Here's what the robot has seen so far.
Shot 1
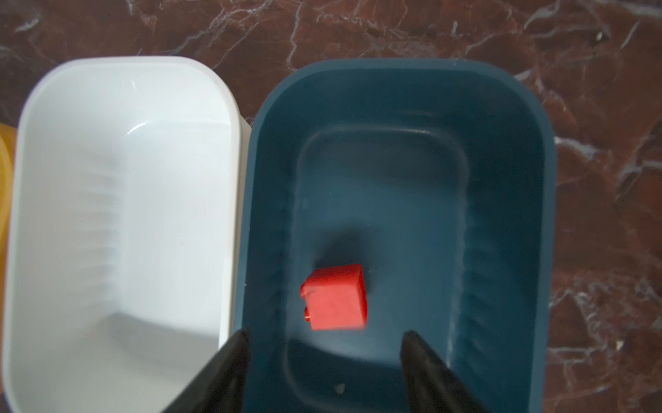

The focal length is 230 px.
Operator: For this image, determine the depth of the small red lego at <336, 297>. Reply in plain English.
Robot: Approximately 15.3 centimetres.
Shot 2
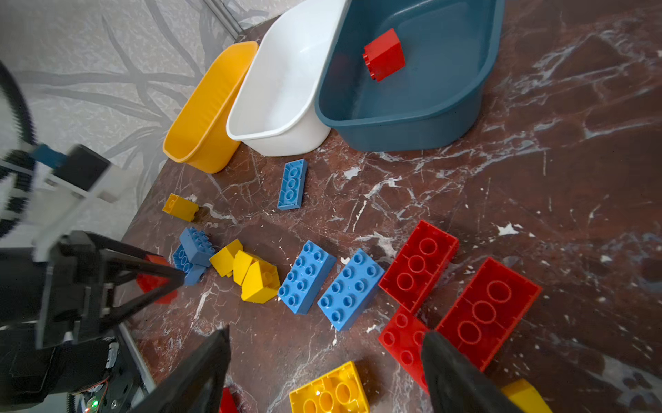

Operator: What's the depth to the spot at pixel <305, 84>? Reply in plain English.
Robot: I'd say 39.7 centimetres.
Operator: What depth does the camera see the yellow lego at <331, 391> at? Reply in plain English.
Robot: Approximately 18.4 centimetres.
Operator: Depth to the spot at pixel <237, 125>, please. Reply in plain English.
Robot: Estimated at 35.7 centimetres.
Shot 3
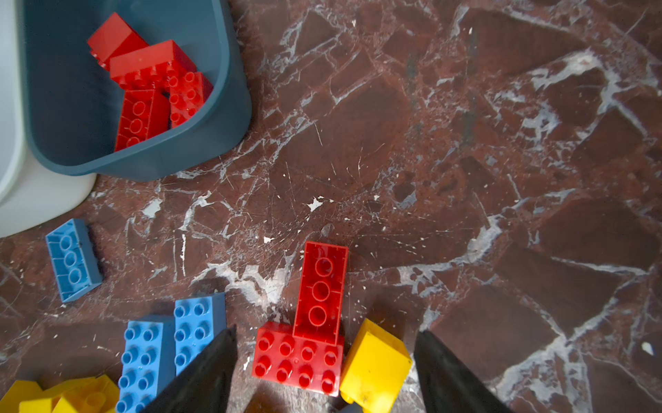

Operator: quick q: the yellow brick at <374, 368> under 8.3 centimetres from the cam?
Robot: no
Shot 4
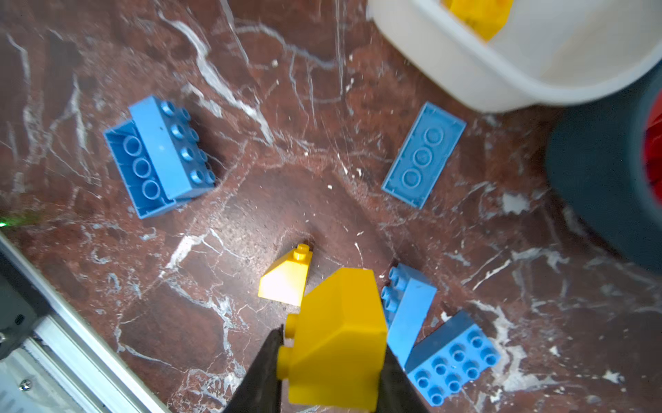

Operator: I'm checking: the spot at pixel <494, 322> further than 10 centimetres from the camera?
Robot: yes
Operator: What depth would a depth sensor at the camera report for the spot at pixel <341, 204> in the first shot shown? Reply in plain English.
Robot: About 19.3 centimetres from the camera.
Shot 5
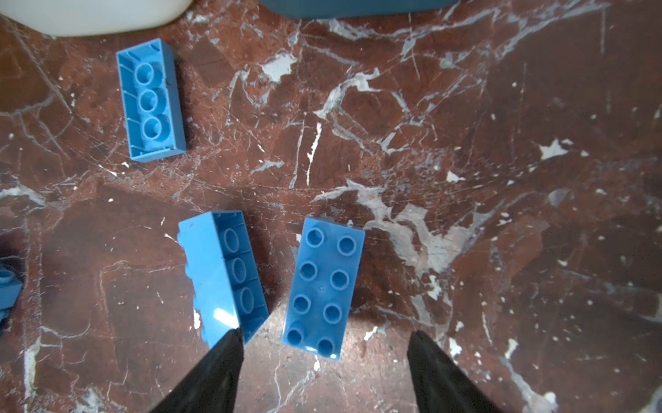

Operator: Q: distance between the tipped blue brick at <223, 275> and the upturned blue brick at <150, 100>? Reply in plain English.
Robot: Best guess: 12.0 centimetres.
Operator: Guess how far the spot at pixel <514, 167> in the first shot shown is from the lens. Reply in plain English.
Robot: 13.7 centimetres.
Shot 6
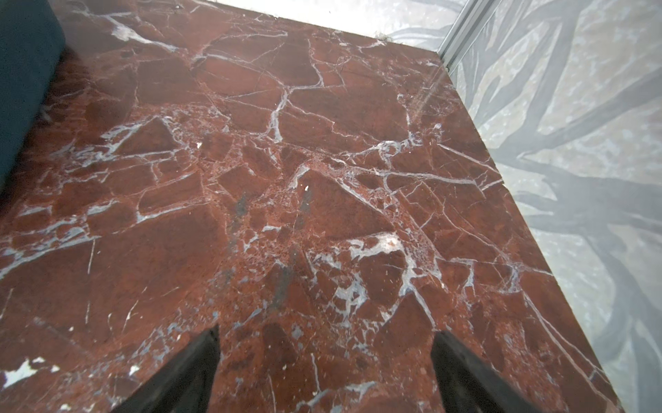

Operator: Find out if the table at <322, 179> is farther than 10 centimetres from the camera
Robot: yes
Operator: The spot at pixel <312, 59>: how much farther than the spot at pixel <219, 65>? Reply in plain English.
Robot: The spot at pixel <312, 59> is 4.7 centimetres farther back.
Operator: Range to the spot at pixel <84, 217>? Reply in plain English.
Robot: The camera is 16.1 centimetres from the spot at pixel <84, 217>.
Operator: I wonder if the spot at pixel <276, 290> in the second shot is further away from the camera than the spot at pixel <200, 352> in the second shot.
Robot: yes
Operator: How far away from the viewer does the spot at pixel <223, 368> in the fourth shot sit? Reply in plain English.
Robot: Looks like 20.7 centimetres.
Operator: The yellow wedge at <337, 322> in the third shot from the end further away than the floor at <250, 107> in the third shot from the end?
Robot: no
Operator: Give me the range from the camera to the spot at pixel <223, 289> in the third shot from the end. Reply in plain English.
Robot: Estimated at 20.0 centimetres.
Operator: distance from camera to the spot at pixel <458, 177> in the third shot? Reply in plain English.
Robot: It's 18.6 centimetres away.
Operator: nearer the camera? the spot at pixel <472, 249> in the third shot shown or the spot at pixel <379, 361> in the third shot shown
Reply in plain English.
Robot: Closer: the spot at pixel <379, 361> in the third shot shown
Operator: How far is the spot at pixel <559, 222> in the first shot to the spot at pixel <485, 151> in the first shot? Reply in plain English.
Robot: It comes to 8.5 centimetres.
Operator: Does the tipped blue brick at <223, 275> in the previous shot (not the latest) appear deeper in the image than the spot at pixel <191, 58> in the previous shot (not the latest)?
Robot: no
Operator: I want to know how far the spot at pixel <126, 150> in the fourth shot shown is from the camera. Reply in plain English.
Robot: Around 17.0 centimetres.
